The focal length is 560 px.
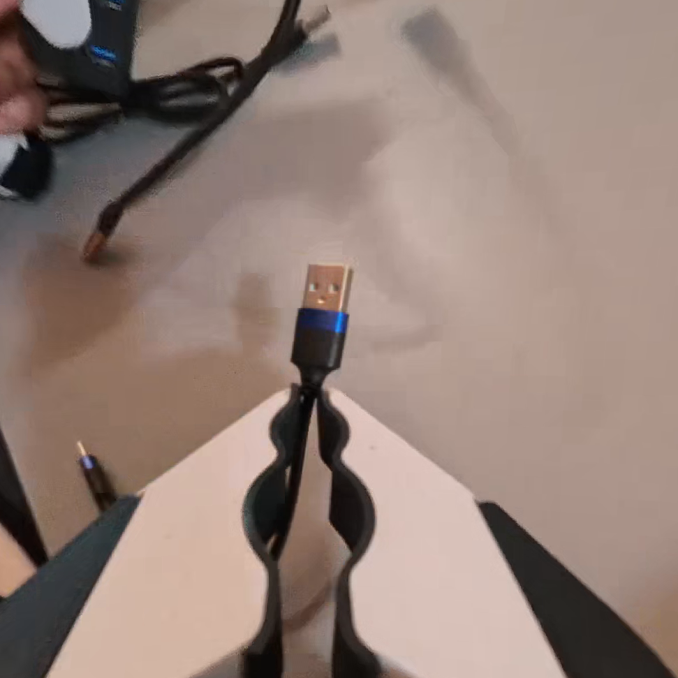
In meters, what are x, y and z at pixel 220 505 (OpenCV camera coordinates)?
(-0.020, 0.028, 0.088)

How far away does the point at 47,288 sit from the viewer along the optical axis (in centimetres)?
27.0

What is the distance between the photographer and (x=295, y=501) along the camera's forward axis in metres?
0.170

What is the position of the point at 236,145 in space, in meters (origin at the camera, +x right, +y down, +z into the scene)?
(-0.050, -0.086, 0.281)

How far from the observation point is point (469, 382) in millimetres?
185

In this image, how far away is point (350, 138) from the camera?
0.260 metres

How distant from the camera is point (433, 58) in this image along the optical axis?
0.269 metres

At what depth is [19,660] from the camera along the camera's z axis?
6.0cm

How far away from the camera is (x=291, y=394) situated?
127mm

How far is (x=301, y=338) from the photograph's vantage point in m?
0.158

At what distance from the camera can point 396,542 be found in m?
0.082
